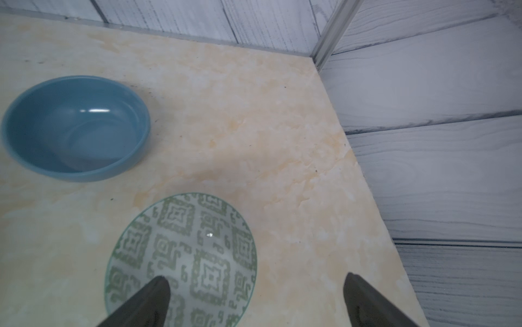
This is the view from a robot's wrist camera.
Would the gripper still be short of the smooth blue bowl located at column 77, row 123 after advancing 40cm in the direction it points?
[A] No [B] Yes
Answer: [A]
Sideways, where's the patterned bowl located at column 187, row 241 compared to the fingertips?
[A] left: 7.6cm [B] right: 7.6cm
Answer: [A]
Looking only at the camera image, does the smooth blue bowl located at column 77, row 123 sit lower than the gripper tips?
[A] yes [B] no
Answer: [B]
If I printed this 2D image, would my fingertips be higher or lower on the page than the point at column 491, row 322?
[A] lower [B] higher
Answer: [B]
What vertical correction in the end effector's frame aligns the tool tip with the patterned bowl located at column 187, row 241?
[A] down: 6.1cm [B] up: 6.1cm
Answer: [A]
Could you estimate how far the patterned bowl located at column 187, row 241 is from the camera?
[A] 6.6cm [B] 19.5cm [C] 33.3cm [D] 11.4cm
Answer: [B]
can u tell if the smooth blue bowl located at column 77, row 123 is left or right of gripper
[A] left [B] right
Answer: [A]
